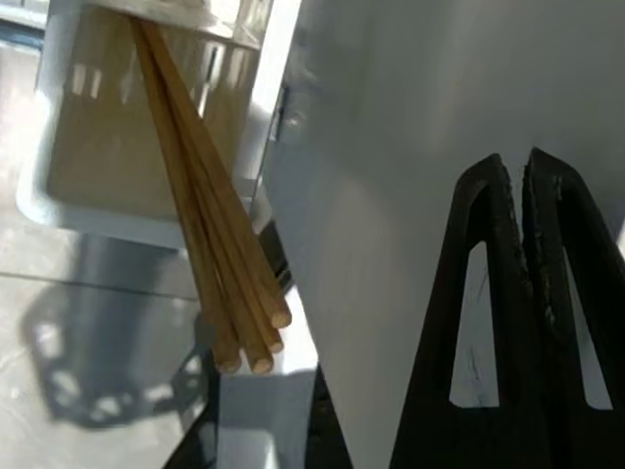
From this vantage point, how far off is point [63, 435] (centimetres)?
About 103.9 centimetres
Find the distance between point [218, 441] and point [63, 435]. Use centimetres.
About 36.6 centimetres
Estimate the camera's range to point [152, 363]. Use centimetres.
About 102.3 centimetres
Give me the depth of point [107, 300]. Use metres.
About 0.979 metres
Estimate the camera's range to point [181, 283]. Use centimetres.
About 98.7 centimetres
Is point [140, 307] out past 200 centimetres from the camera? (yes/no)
No
